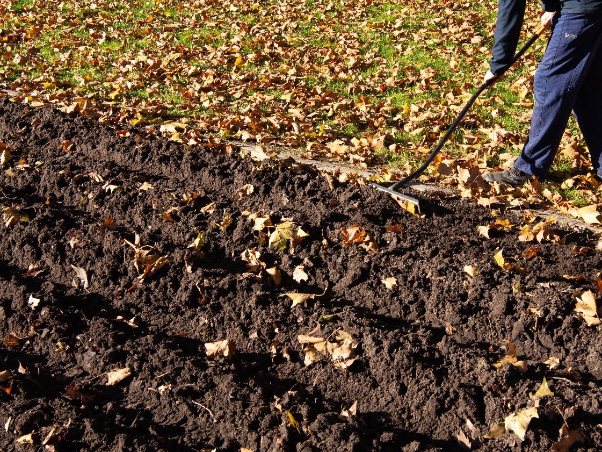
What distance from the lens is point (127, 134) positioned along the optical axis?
5461mm

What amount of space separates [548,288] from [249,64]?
16.0 feet

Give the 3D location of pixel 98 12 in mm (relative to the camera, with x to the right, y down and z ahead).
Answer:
(-3002, -3175, 10039)

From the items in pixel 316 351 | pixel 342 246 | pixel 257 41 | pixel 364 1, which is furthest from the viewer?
pixel 364 1

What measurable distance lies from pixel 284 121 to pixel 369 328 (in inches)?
115

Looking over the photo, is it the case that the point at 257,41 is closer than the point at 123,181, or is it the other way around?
the point at 123,181

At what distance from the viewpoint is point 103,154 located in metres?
5.28

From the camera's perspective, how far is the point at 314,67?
713 cm

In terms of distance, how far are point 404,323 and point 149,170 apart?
2.49m

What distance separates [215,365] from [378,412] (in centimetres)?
83

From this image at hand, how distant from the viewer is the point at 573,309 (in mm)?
3105

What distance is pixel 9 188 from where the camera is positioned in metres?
5.02

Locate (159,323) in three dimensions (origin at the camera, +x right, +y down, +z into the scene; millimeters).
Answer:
(-760, 523, 3661)

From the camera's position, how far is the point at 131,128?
563cm

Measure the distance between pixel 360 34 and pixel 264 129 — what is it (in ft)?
11.7

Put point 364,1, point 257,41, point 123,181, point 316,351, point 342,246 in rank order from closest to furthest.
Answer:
point 316,351, point 342,246, point 123,181, point 257,41, point 364,1

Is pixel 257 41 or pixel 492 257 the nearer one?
pixel 492 257

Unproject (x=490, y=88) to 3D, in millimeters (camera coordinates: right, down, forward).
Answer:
(1836, -1332, 6311)

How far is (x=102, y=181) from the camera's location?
15.8ft

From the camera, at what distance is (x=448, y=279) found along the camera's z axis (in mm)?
3442

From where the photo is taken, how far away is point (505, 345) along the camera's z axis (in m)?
3.13

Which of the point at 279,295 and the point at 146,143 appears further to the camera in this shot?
the point at 146,143

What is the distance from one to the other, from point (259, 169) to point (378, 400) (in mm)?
2162
